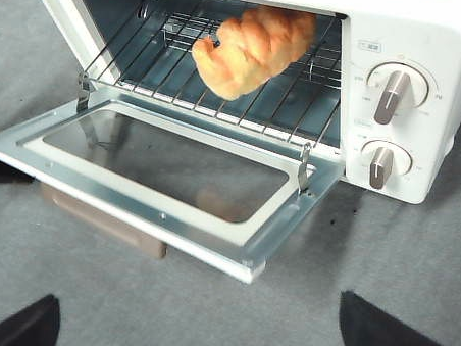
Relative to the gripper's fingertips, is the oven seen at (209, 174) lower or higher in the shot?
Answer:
Higher
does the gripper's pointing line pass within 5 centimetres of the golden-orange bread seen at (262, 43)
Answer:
No
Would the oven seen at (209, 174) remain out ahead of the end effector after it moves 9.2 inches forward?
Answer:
Yes
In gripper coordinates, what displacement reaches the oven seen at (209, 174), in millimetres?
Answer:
Right by 11 millimetres; down by 78 millimetres; forward by 350 millimetres
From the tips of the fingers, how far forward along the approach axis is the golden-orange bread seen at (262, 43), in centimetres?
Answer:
27.8 centimetres
